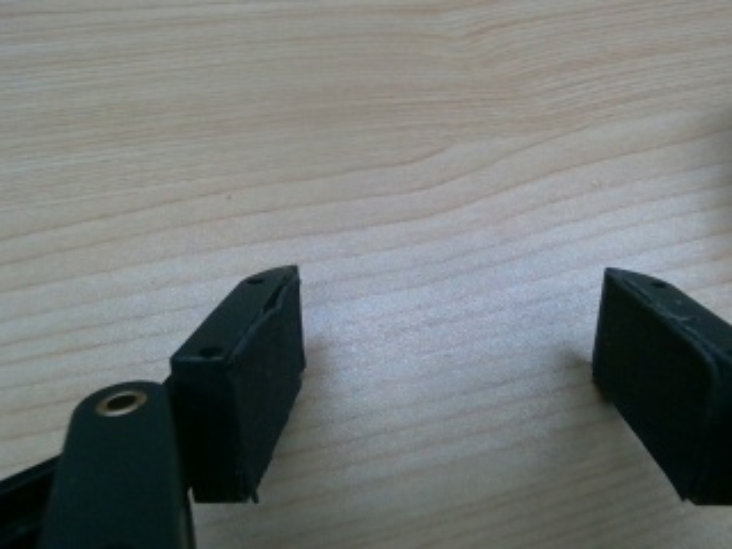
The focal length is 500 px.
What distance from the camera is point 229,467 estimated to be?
2.64 inches

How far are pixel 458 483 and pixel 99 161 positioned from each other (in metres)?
0.12

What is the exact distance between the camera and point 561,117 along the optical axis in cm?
14.2

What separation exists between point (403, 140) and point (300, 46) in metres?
0.05

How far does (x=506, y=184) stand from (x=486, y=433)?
66 mm

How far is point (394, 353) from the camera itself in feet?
0.36

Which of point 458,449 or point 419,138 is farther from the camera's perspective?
point 419,138

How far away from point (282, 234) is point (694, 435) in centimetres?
9.6

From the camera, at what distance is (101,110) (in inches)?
5.91

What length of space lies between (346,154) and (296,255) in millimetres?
35

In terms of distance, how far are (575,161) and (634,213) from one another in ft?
0.07

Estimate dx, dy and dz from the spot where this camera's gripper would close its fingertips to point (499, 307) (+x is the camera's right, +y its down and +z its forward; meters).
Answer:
(0.012, 0.001, 0.001)

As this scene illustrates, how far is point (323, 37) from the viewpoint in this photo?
16.3cm

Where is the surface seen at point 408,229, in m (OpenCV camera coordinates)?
(0.011, -0.011, 0.124)

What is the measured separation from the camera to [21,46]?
0.17 meters

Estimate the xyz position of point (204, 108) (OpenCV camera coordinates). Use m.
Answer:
(-0.047, -0.049, 0.149)

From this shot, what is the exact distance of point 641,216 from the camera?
0.12 metres

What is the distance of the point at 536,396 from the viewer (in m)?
0.10

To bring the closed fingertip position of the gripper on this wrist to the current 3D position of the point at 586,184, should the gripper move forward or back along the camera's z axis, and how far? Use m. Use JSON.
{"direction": "forward", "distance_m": 0.018}

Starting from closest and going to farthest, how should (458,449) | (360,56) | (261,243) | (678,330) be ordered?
(678,330)
(458,449)
(261,243)
(360,56)

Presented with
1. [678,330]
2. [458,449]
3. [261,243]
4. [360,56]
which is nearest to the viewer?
[678,330]

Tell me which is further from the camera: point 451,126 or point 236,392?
point 451,126

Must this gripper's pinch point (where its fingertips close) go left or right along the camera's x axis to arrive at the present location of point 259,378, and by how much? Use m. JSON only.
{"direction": "left", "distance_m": 0.034}

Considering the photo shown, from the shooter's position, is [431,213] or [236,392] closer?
[236,392]

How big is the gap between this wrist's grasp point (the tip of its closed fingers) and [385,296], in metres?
0.01

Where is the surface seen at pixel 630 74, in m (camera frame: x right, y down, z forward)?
(0.083, -0.063, 0.150)

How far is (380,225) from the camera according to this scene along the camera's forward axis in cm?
12.6
